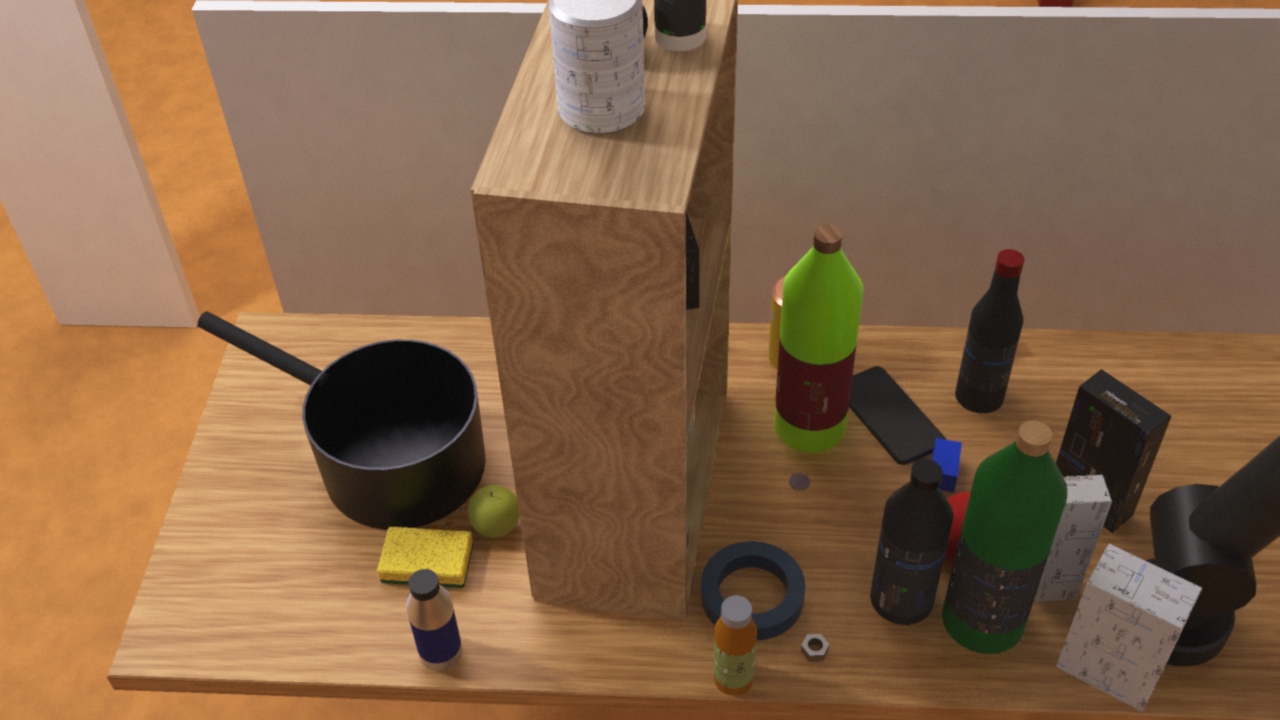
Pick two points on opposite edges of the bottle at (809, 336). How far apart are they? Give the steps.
True size ≈ 8.5 cm
Edges: (780, 334), (856, 341)
Apparent size = √((856 - 780)² + (341 - 334)²) = 76 px
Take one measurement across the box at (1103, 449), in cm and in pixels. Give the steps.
True size ≈ 9.7 cm
Edges: (1064, 434), (1150, 468)
Apparent size = √((1150 - 1064)² + (468 - 434)²) = 92 px
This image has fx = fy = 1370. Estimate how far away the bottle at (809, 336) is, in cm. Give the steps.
Distance = focal length × true size / apparent size = 1370 × 8.5 / 76 = 153.2 cm
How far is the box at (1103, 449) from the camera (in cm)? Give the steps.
Distance = focal length × true size / apparent size = 1370 × 9.7 / 92 = 144.4 cm
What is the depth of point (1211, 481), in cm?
160.8
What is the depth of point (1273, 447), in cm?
127.5
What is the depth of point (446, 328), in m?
1.816
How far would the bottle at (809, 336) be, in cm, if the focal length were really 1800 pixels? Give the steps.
Distance = focal length × true size / apparent size = 1800 × 8.5 / 76 = 201.3 cm
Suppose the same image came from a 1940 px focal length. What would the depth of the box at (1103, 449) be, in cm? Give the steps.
Distance = focal length × true size / apparent size = 1940 × 9.7 / 92 = 204.5 cm
